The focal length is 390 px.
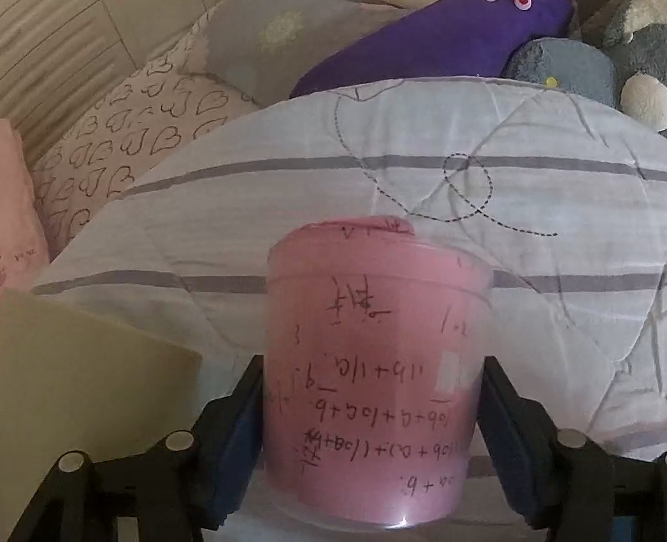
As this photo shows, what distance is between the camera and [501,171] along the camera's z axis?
164 millimetres

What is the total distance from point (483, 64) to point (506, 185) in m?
0.416

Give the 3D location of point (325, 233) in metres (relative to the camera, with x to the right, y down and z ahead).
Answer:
(-0.002, -0.008, 0.085)

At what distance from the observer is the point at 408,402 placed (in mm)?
78

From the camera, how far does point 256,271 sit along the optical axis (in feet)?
0.524

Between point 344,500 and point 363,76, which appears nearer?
point 344,500

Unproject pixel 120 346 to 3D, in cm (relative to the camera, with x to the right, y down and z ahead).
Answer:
(-5.6, 2.0, 9.0)

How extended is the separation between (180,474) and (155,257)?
124 millimetres

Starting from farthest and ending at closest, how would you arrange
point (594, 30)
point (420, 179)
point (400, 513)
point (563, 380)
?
point (594, 30)
point (420, 179)
point (563, 380)
point (400, 513)

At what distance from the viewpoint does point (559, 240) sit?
0.478 feet

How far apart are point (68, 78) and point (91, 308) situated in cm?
158.9

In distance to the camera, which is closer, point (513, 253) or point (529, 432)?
point (529, 432)

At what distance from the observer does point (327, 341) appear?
0.266 feet

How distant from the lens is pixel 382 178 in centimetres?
17.1

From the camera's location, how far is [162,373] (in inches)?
3.90

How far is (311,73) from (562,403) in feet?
1.519

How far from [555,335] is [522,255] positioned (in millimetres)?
36

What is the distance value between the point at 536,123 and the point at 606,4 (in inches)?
24.87

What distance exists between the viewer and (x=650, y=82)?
1.293 feet

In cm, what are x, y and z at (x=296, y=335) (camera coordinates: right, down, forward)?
(-0.8, 1.4, 8.5)

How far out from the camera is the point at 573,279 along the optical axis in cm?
13.8

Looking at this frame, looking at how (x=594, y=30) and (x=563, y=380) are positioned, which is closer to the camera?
(x=563, y=380)

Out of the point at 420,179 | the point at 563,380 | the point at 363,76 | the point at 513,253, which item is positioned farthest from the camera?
the point at 363,76
